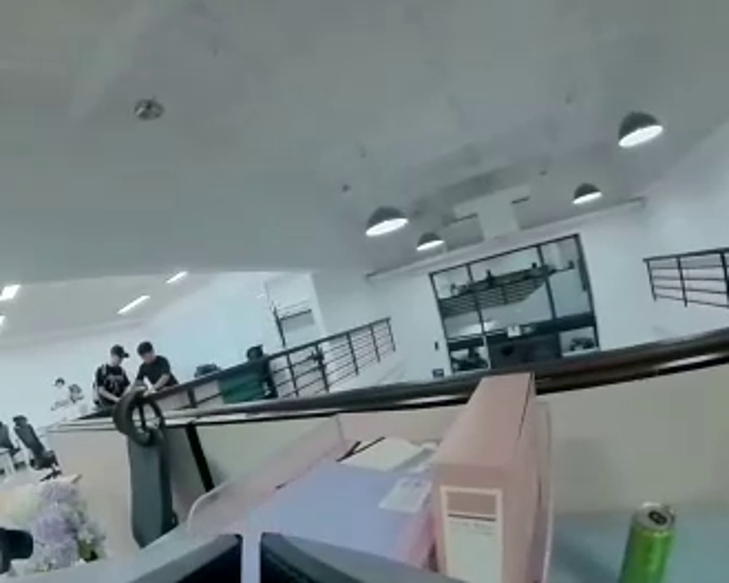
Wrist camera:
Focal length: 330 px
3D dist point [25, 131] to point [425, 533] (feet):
11.0
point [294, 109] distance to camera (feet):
11.0
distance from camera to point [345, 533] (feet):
0.9
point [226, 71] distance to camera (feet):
8.4
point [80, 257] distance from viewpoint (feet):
6.9
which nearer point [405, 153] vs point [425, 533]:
point [425, 533]
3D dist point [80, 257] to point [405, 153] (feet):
13.9
